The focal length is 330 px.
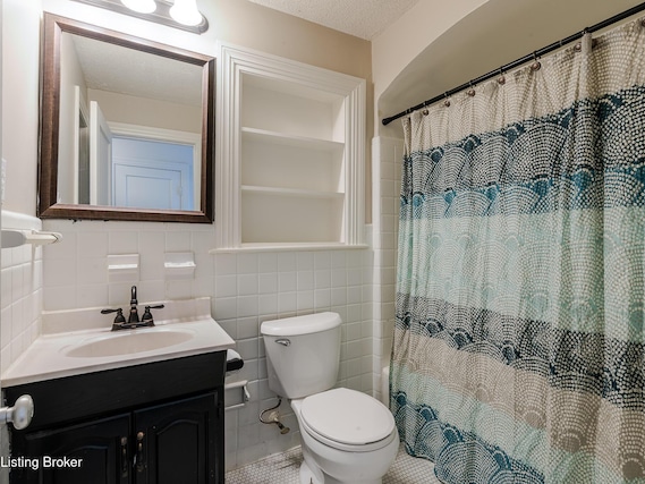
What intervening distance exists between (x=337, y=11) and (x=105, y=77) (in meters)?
1.21

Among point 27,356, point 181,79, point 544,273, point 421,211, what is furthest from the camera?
point 421,211

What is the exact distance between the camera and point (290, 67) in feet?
5.81

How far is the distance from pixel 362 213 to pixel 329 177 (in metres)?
0.31

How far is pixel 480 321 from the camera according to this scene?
1.50m

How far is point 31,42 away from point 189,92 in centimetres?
56

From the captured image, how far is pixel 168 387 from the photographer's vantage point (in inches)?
42.5

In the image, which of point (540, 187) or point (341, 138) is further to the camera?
point (341, 138)

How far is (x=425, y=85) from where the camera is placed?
2025 mm

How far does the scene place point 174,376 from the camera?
1088mm

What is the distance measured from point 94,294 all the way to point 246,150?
39.2 inches

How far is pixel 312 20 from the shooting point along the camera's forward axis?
6.02 ft

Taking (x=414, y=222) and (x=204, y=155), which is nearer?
(x=204, y=155)

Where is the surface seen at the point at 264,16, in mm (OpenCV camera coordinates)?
(-307, -1193, 1715)

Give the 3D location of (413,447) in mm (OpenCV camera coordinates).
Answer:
(486, 1103, 1756)

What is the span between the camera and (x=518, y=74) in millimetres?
1355

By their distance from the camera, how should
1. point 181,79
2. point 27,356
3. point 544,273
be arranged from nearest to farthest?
1. point 27,356
2. point 544,273
3. point 181,79

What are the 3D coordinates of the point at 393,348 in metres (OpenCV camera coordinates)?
(0.42, 0.63, 1.92)

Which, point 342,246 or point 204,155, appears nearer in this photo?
point 204,155

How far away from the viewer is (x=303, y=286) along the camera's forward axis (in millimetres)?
1812

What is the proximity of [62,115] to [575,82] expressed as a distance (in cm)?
195

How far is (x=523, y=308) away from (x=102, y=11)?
2.15 metres

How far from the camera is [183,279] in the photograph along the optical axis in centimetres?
151
